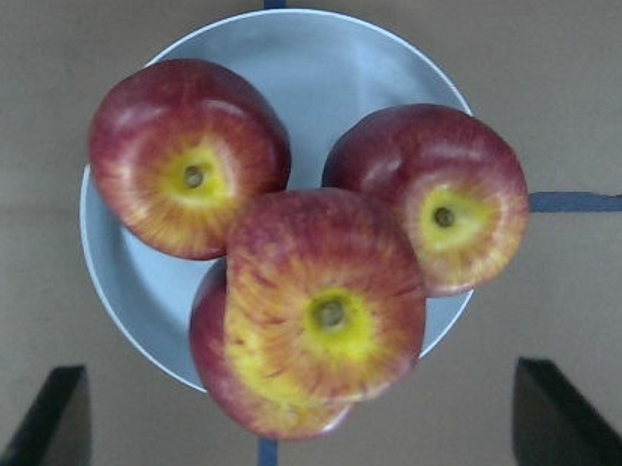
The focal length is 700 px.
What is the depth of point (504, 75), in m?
0.32
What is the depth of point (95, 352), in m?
0.34
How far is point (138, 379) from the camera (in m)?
0.34
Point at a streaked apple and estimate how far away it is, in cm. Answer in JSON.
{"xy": [188, 140], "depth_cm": 24.6}
